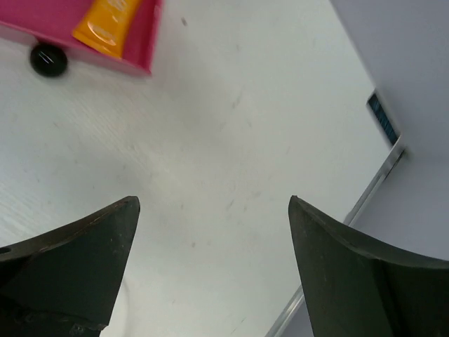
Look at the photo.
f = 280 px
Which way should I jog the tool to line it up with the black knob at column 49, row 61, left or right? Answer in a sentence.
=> Measured against the claw, the black knob at column 49, row 61 lies left.
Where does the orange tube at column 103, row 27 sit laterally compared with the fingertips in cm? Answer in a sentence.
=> Laterally, the orange tube at column 103, row 27 lies away from the gripper tips by 11 cm left.
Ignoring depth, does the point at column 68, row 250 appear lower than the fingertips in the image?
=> Yes.
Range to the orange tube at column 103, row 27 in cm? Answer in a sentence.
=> In camera coordinates, the orange tube at column 103, row 27 has a depth of 25 cm.
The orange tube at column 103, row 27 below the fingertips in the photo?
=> No.
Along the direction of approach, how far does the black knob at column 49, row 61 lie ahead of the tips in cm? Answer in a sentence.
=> Only counting the approach direction, the black knob at column 49, row 61 is forward of the fingertip plane by 14 cm.
